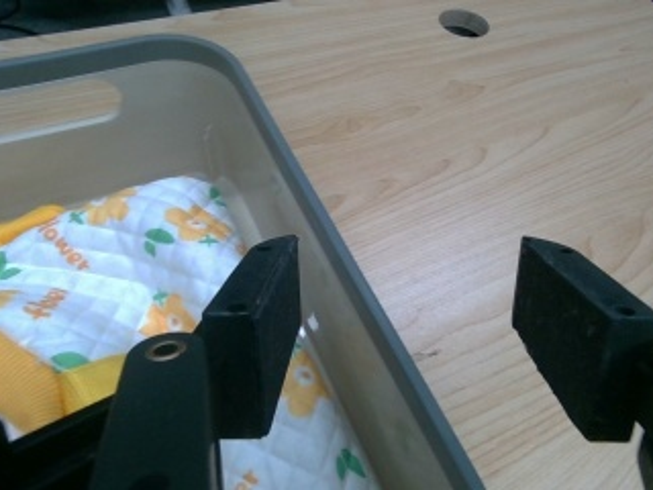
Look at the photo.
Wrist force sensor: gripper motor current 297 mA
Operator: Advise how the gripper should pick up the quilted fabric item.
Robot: Pinch a fold gently and lift slowly.
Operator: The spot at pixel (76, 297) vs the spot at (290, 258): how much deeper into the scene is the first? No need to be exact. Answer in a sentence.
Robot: With the spot at (290, 258) set to zero depth, the spot at pixel (76, 297) sits at 100 millimeters.
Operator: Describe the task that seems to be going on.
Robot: The gripper seems to be grasping the side of a plastic bin, perhaps to move it.
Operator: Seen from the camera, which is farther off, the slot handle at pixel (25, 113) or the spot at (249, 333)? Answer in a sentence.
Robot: Of the slot handle at pixel (25, 113) and the spot at (249, 333), the more remote from the camera is the slot handle at pixel (25, 113).
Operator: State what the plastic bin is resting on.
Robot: A light wood-grain tabletop.
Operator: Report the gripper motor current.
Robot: 297 mA
